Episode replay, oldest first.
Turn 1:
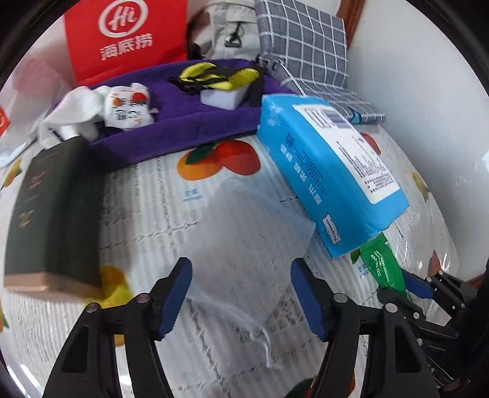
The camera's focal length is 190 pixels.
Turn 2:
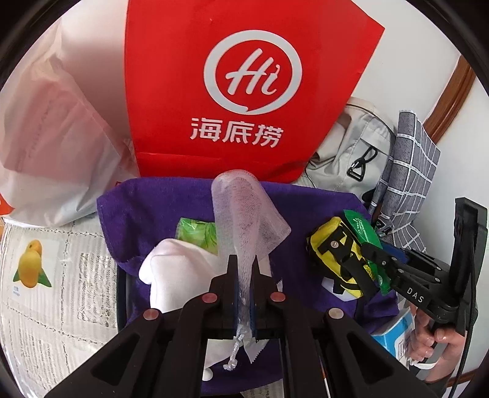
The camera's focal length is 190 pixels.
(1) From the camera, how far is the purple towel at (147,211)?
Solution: 178 mm
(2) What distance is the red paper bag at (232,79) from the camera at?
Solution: 129 mm
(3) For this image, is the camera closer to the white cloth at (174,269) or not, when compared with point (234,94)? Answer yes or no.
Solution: yes
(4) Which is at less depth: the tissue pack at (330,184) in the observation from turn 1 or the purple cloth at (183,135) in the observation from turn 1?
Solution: the tissue pack
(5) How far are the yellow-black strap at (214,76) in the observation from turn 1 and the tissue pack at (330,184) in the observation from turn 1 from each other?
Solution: 184 mm
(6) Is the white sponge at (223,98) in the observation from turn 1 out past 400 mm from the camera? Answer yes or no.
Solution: no
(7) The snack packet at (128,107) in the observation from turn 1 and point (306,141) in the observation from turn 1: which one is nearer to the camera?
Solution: point (306,141) in the observation from turn 1
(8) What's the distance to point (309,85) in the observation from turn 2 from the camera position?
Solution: 139 mm
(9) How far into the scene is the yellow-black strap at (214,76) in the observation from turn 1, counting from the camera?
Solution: 183 mm
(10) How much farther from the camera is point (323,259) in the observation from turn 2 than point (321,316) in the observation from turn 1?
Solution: 130 mm
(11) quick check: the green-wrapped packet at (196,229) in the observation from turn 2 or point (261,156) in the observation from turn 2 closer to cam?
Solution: the green-wrapped packet at (196,229) in the observation from turn 2
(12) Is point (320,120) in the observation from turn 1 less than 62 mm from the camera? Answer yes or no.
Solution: no
